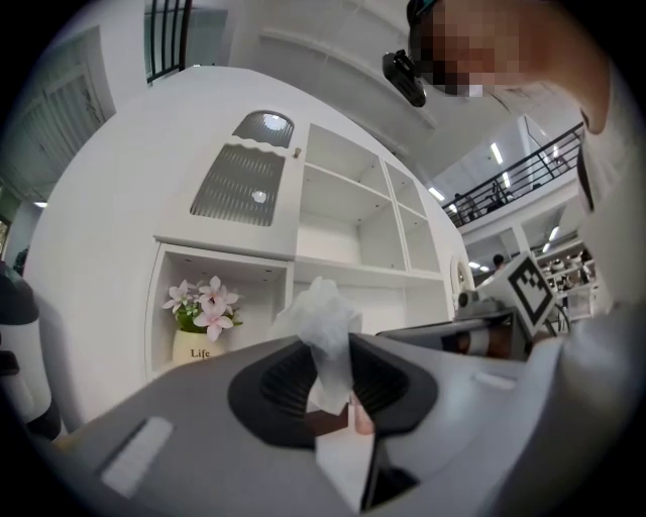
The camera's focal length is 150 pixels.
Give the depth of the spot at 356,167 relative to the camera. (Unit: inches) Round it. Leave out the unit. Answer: 30
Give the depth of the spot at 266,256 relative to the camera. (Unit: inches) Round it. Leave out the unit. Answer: 12
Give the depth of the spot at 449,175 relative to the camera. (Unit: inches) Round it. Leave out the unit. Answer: 166
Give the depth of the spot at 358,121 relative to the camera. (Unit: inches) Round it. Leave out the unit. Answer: 146
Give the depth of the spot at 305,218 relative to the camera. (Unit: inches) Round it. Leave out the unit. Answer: 26
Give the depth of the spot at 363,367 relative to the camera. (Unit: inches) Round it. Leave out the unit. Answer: 3
